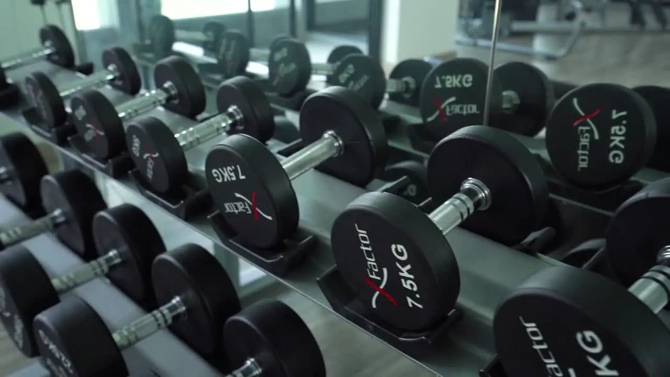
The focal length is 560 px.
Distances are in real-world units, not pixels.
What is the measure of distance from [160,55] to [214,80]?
0.96 ft

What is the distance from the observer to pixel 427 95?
1222 millimetres

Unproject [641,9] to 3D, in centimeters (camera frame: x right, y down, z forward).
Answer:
(255, -149, 467)

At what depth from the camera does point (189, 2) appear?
224 cm

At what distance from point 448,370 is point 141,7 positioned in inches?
76.7

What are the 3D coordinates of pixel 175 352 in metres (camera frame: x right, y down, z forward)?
(-0.29, 0.30, 1.03)

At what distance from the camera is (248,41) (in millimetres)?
1839

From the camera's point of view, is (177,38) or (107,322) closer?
(107,322)

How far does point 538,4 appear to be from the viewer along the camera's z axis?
475 centimetres

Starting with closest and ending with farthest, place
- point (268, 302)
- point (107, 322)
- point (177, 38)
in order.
point (268, 302) → point (107, 322) → point (177, 38)

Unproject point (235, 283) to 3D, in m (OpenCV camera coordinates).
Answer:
(-0.30, 0.28, 1.68)

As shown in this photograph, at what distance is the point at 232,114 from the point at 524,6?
159 inches

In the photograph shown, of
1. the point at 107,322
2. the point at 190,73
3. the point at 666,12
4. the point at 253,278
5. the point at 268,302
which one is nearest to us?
the point at 268,302

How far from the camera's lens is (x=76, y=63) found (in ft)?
6.65

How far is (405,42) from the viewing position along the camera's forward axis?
11.5ft

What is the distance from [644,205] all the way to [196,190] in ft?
2.48

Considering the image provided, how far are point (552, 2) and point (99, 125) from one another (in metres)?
5.32

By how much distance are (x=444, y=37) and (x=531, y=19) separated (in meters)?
1.54

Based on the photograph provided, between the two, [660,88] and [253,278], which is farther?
[253,278]

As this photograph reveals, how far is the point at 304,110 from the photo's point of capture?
3.34 ft

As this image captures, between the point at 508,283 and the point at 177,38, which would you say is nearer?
the point at 508,283

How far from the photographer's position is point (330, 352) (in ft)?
4.75

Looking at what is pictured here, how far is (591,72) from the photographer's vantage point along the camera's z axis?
352 centimetres
